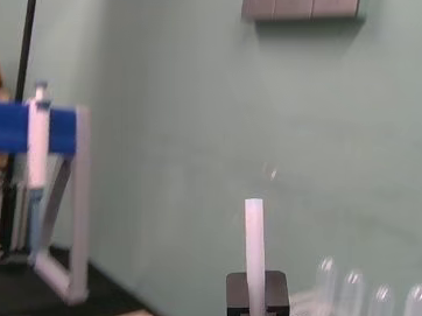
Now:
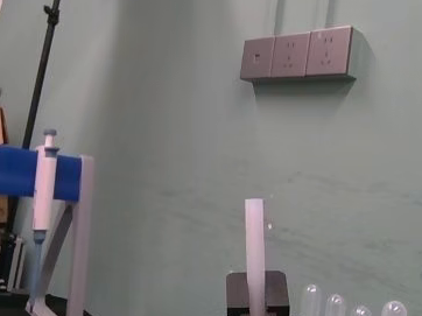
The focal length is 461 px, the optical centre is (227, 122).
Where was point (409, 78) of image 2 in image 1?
out of view
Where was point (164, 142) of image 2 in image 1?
[163, 86]
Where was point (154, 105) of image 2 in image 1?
[151, 47]
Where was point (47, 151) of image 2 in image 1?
[38, 105]
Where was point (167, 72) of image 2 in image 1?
[163, 12]
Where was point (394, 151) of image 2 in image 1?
[406, 97]
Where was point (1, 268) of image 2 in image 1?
[5, 216]
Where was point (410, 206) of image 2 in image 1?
[421, 155]
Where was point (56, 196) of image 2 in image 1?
[52, 150]
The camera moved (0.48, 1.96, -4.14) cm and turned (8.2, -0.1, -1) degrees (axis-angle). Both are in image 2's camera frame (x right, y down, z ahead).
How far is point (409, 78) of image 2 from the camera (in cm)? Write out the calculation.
In image 1: out of view, so can't triangulate
Estimated depth ≈ 74.5 cm
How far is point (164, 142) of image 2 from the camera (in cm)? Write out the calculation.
In image 1: (163, 86)
Lens distortion: small
Without the rotation = (163, 86) rotated by (-8.2, 0.1, 1) degrees = (164, 151)
Disparity in y = 151 - 142 = 9 px, too small to triangulate
Estimated depth ≈ 119.6 cm
